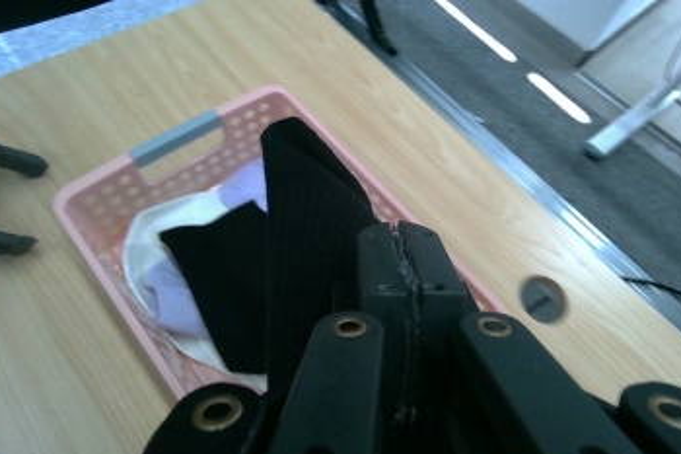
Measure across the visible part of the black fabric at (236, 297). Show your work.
Actual size ≈ 13.3 cm
Edges: (211, 224), (262, 371)
Size in pixels = √((262 - 211)² + (371 - 224)²) = 156 px
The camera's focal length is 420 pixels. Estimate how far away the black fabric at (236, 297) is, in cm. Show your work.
Depth = focal length · actual size / size in pixels = 420 · 13.3 / 156 = 35.8 cm
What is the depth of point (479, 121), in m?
1.310
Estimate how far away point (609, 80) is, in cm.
144.8
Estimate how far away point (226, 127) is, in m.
0.374
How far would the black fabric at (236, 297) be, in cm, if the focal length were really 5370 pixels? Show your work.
Depth = focal length · actual size / size in pixels = 5370 · 13.3 / 156 = 457.8 cm
